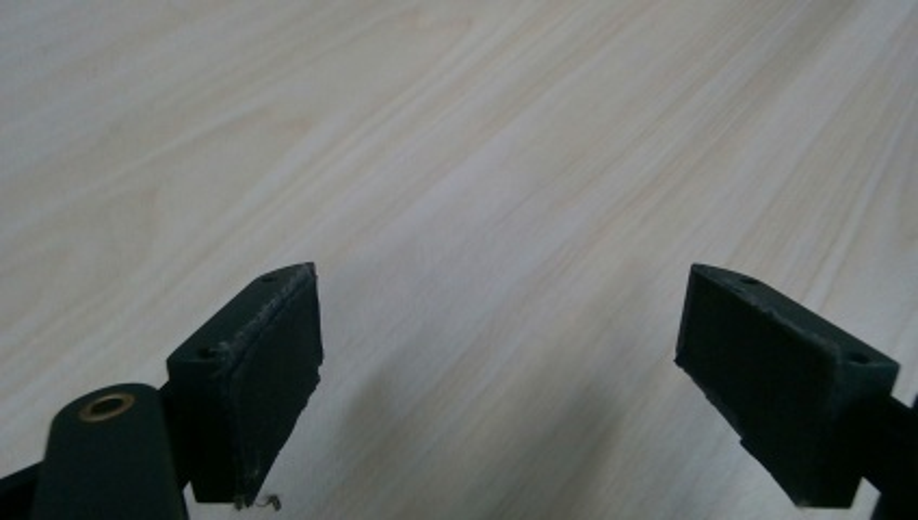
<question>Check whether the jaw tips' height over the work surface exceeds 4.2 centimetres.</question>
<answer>no</answer>
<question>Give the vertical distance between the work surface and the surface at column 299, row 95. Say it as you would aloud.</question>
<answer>zero centimetres</answer>
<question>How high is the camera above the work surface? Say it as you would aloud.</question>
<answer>twelve centimetres</answer>
